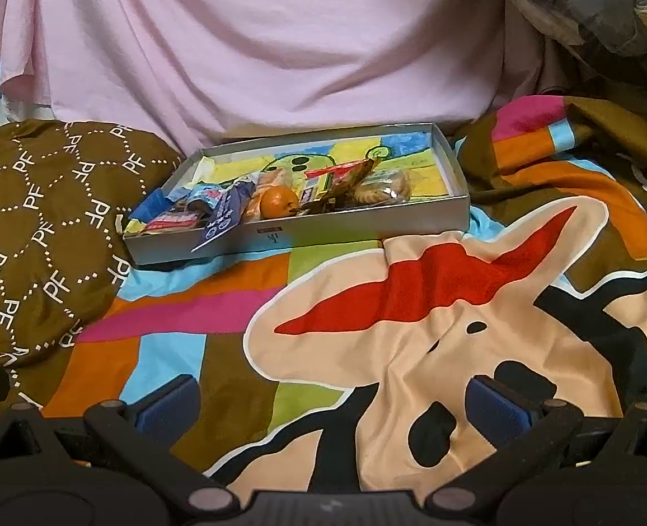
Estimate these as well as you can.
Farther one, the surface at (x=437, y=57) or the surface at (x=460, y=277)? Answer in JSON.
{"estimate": "surface at (x=437, y=57)"}

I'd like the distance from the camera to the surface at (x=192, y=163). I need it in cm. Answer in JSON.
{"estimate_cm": 57.6}

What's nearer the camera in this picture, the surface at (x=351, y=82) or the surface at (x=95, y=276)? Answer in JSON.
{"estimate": "surface at (x=95, y=276)"}

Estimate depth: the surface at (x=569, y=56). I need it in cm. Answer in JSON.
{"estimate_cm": 51.7}

